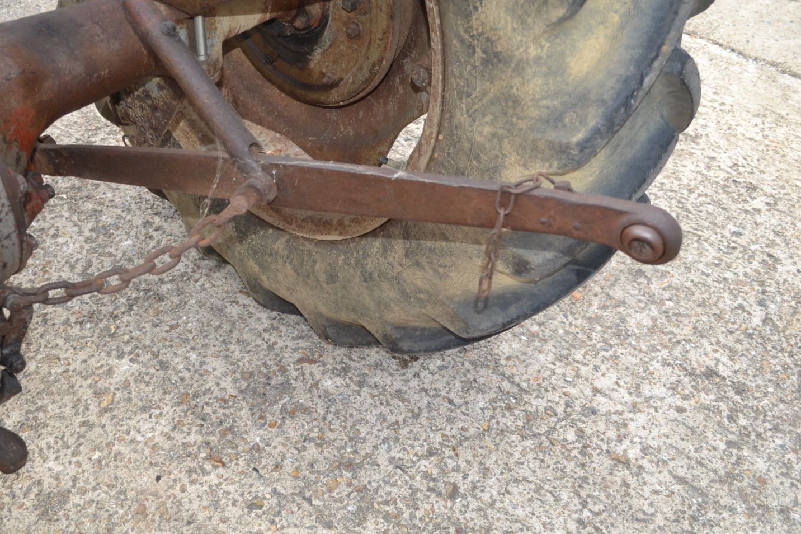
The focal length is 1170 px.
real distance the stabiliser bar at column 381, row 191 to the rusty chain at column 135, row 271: 0.3 m
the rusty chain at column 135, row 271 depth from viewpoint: 1.4 m
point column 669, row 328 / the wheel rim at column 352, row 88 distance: 0.7 m
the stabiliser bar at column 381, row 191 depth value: 1.4 m
